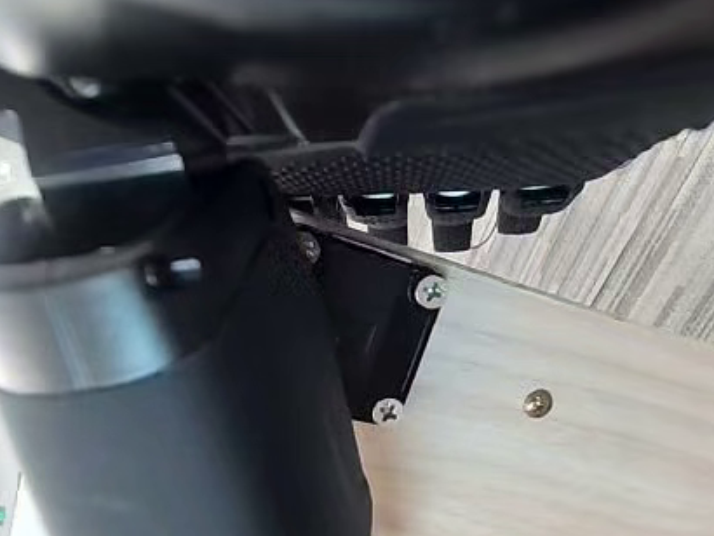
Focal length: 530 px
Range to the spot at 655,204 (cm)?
Close to 115.8 centimeters.
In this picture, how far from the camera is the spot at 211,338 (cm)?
Roughly 4.5 centimeters.
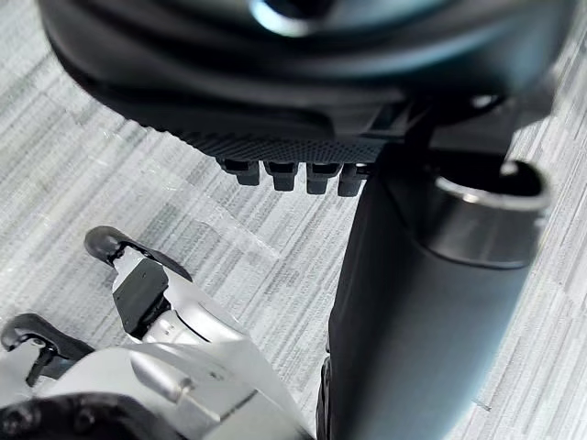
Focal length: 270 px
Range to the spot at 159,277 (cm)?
Close to 34.9 centimeters.
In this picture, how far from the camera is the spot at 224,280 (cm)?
Roughly 56.6 centimeters.
